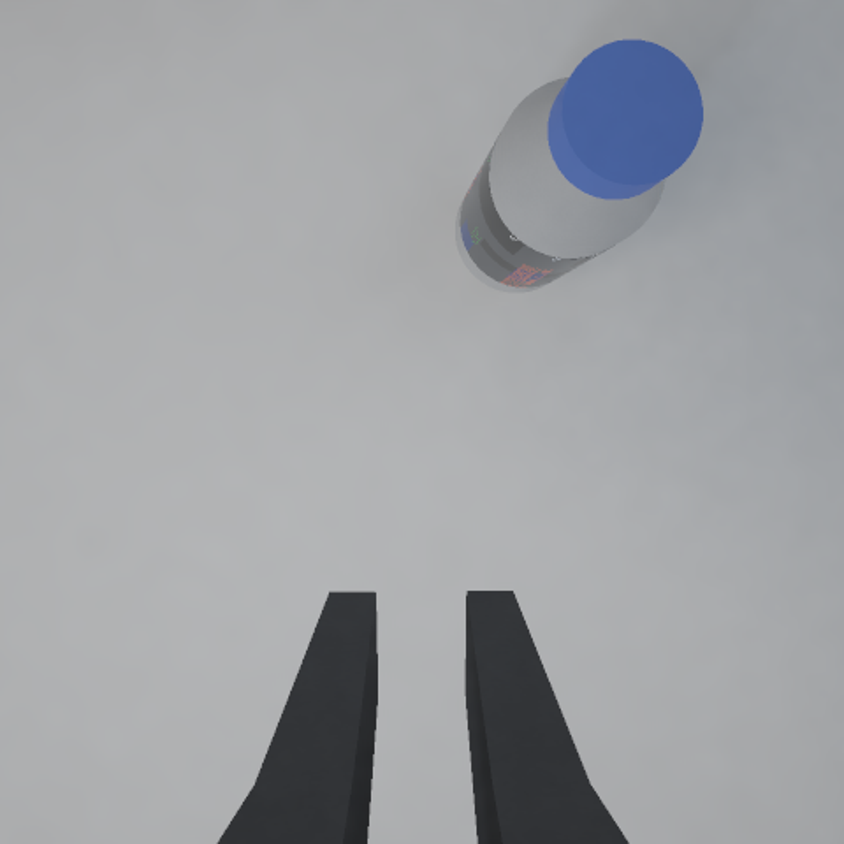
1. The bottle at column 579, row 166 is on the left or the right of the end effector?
right
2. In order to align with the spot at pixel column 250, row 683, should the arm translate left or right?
left
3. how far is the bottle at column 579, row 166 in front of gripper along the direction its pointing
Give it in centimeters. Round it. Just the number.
9
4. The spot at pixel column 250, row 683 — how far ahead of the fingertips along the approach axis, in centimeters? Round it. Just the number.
16
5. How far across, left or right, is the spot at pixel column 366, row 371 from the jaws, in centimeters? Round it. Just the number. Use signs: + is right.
-2
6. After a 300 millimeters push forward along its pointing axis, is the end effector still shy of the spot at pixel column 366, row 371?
Nope
